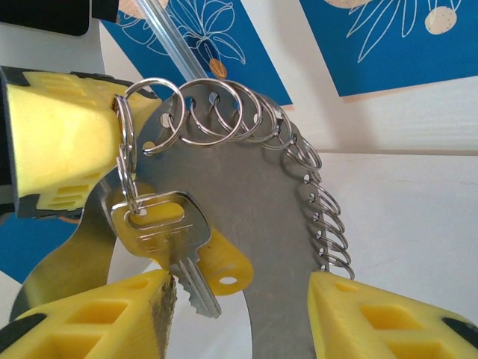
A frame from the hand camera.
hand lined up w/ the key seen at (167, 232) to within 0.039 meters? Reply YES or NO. YES
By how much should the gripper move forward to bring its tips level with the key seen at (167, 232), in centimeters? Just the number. 0.9
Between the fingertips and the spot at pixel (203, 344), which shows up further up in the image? the fingertips
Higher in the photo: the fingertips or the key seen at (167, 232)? the key seen at (167, 232)
